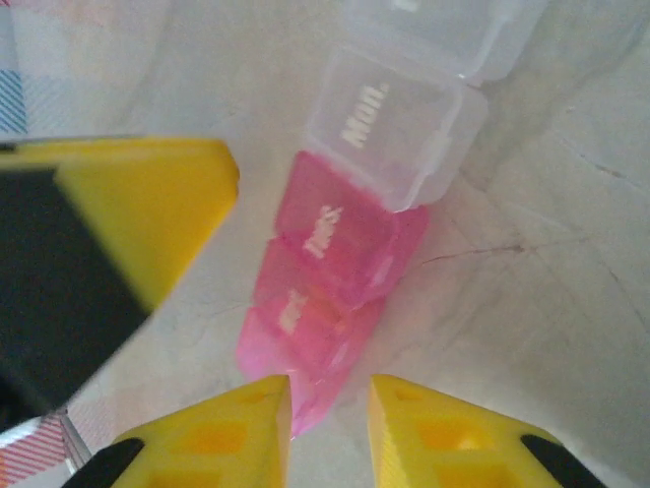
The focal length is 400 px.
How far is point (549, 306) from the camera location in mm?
88

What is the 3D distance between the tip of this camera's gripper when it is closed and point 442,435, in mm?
30

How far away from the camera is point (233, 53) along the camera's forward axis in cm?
16.4

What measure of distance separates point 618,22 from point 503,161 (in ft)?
0.102

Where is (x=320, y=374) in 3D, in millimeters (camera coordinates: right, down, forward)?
(0, 37, 115)

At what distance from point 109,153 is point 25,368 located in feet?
0.158

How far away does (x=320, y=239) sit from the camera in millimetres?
106

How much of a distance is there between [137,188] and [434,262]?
0.247 feet

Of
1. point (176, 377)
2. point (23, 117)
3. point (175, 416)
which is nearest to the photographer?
point (175, 416)

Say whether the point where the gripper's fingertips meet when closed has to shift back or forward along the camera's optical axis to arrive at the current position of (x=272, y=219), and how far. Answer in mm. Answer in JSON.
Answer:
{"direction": "forward", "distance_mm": 66}

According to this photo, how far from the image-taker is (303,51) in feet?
0.441

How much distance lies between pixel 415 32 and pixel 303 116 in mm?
48

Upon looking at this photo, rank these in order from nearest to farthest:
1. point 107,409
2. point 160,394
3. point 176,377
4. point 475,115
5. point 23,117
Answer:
point 475,115 → point 176,377 → point 160,394 → point 107,409 → point 23,117

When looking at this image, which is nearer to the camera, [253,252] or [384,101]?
[384,101]

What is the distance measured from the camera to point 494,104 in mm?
91

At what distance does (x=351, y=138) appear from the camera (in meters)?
0.097

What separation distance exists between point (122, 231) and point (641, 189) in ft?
0.333

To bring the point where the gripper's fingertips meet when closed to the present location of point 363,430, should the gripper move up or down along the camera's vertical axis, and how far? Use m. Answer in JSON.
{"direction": "down", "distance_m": 0.028}

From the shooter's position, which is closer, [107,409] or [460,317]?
[460,317]

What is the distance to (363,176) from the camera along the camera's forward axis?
0.311ft

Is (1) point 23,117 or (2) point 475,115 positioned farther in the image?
(1) point 23,117

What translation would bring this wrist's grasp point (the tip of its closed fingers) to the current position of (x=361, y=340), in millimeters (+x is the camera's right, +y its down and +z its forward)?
(11, -6, 30)

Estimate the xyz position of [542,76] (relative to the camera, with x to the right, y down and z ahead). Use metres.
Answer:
(0.047, -0.036, 0.083)

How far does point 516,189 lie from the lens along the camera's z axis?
0.090m

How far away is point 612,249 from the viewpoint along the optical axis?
0.257 feet

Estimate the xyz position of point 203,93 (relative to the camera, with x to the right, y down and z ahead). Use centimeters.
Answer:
(-5.5, -7.1, 18.6)

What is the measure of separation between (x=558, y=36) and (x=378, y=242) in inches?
2.22
